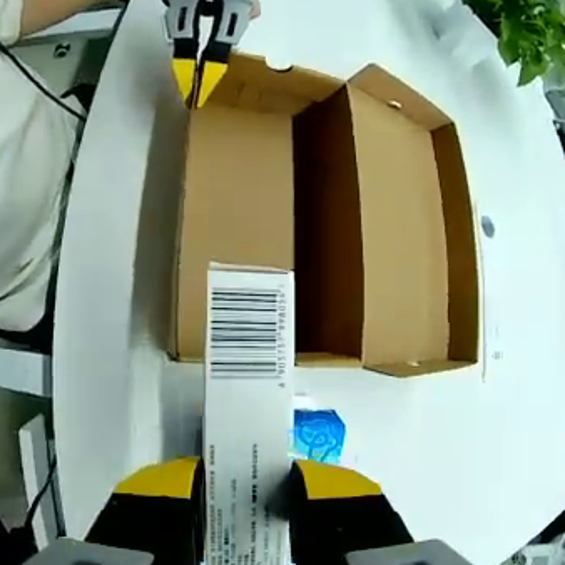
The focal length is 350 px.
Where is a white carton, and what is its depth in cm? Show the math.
Location: (249, 361)
Edge pixels: (204, 431), (290, 431)
Size in the image = 290 − 204 = 86 px
True size ≈ 2.7 cm
Depth = focal length × true size ÷ size in the image = 350 × 2.7 ÷ 86 = 11.0 cm
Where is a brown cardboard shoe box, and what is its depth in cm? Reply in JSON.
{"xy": [320, 178], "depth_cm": 35.7}
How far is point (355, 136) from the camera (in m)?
0.302
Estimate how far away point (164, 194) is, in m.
0.343
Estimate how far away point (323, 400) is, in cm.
36.8
